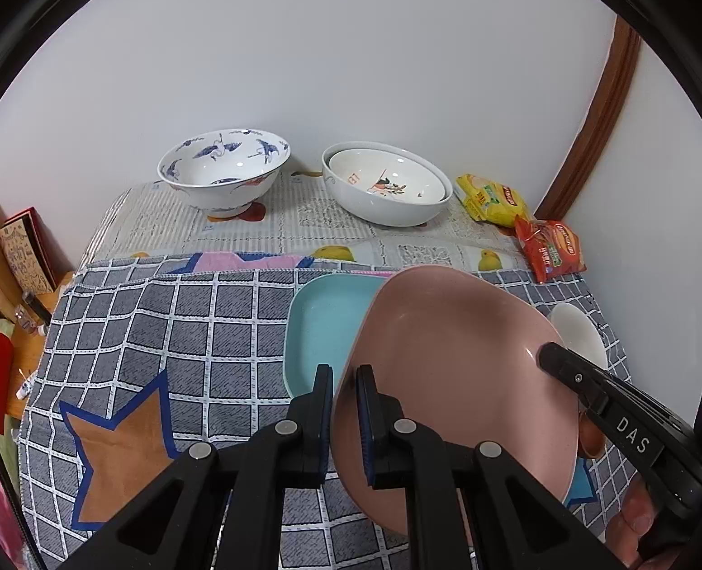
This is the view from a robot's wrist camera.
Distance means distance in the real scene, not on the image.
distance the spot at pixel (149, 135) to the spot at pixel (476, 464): 545 millimeters.
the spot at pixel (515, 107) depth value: 408 millimeters.
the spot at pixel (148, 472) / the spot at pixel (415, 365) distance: 212 millimeters.
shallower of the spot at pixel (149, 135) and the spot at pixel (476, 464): The spot at pixel (476, 464).
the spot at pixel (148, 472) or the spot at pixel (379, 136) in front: The spot at pixel (148, 472).
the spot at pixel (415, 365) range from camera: 146 millimeters.
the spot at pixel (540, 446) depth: 112 millimeters.
